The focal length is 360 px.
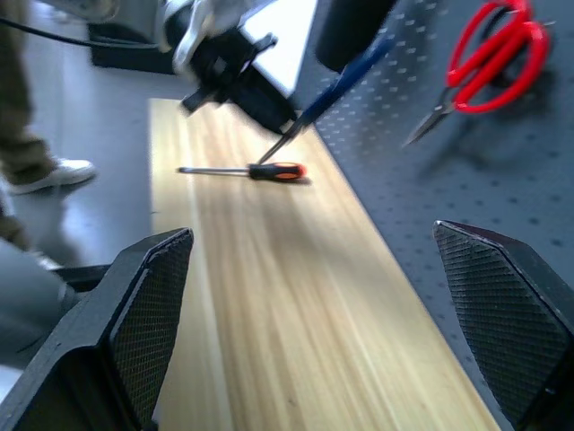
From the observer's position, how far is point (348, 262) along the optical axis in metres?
0.435

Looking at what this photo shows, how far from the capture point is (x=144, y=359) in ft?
0.222

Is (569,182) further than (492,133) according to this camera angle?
No

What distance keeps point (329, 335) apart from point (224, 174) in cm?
27.3

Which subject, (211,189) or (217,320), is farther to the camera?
(211,189)

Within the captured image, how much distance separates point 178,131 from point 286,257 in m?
0.295

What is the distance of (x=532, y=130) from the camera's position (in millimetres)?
284

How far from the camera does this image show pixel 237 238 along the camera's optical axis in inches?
16.58

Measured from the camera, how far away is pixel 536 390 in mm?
64

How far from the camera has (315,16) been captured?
0.675 meters

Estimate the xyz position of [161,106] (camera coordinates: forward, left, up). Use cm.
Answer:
(62.1, 21.3, 18.8)

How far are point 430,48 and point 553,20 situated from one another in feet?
0.419

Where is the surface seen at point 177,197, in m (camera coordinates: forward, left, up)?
(0.454, 0.136, 0.021)

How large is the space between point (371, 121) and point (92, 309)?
19.54 inches

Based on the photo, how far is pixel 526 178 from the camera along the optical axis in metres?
0.291

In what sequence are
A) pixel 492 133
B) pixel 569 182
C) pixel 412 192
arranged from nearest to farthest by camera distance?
1. pixel 569 182
2. pixel 492 133
3. pixel 412 192

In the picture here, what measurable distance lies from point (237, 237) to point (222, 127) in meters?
0.262

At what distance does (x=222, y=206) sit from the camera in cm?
46.1

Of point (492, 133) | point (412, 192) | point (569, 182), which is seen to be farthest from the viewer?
point (412, 192)

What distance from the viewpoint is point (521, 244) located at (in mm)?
76

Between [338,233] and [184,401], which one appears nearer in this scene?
[184,401]

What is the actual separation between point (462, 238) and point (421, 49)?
377 mm

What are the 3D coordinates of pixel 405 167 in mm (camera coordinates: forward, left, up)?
(438, -153, 57)
